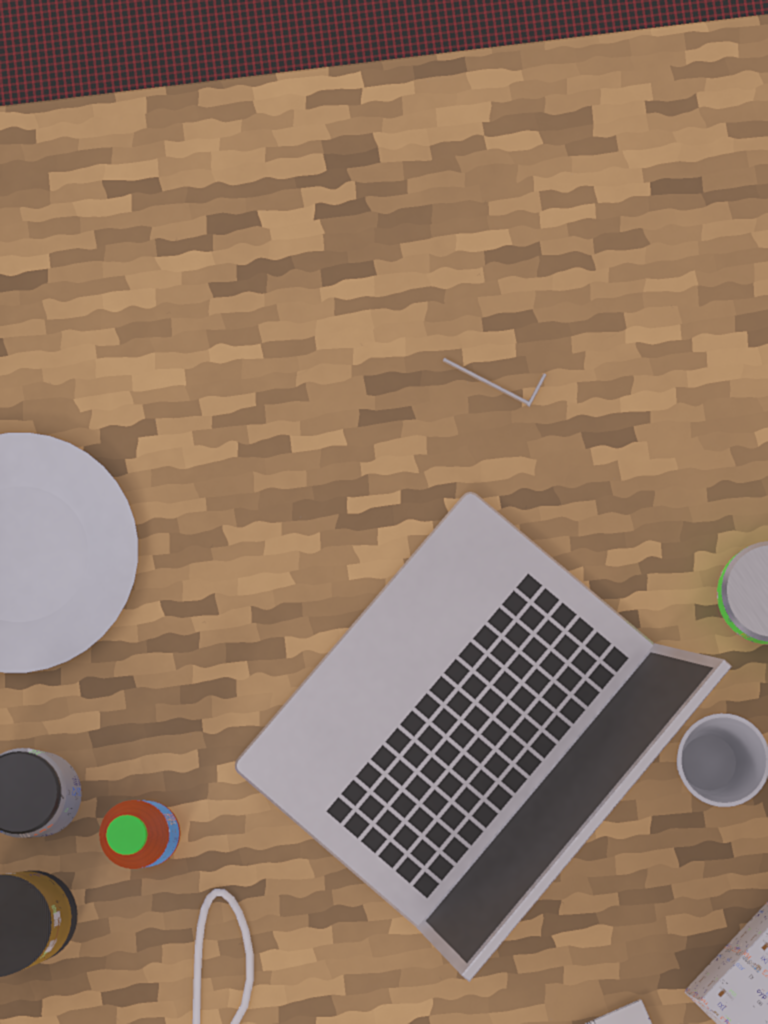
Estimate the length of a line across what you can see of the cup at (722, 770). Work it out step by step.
Real span ≈ 7.4 cm
Edge pixels: (722, 714), (722, 806)
Span in pixels = 806 − 714 = 92 px
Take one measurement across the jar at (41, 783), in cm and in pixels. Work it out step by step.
Real span ≈ 6.8 cm
Edge pixels: (41, 751), (41, 836)
Span in pixels = 836 − 751 = 85 px
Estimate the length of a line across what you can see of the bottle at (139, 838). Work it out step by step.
Real span ≈ 5.2 cm
Edge pixels: (139, 800), (139, 867)
Span in pixels = 867 − 800 = 67 px
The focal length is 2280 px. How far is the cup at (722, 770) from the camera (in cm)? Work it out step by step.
Depth = focal length × real span / span in pixels = 2280 × 7.4 / 92 = 183.4 cm
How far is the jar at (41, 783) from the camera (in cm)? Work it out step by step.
Depth = focal length × real span / span in pixels = 2280 × 6.8 / 85 = 182.4 cm
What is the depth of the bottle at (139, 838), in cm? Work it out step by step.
Depth = focal length × real span / span in pixels = 2280 × 5.2 / 67 = 177.0 cm
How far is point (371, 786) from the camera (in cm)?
191.1
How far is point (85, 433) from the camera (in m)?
1.964
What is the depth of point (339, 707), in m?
1.921
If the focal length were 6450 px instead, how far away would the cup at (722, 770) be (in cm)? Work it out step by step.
Depth = focal length × real span / span in pixels = 6450 × 7.4 / 92 = 518.8 cm
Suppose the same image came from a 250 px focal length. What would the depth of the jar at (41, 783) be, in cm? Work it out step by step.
Depth = focal length × real span / span in pixels = 250 × 6.8 / 85 = 20.0 cm
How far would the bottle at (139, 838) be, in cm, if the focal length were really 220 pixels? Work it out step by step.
Depth = focal length × real span / span in pixels = 220 × 5.2 / 67 = 17.1 cm
